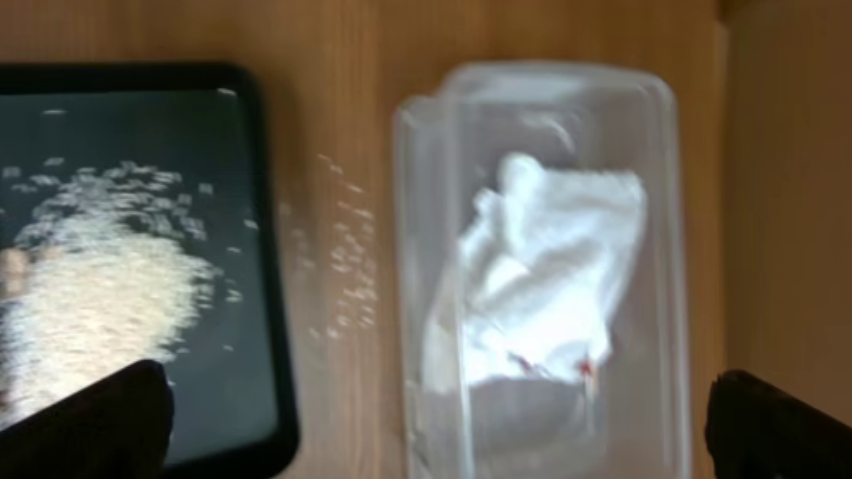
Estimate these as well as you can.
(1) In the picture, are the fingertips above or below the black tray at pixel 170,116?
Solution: The fingertips appear below the black tray at pixel 170,116 in the picture.
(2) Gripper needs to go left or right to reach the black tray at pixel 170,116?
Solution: It's left for the black tray at pixel 170,116.
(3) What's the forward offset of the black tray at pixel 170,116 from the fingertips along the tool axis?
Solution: About 11.4 inches along the axis.
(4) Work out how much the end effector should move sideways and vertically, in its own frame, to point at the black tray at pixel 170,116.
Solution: Go 7.2 inches to the left and 1.8 inches down.
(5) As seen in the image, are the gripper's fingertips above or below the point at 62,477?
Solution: In the image, the gripper's fingertips are above the point at 62,477.
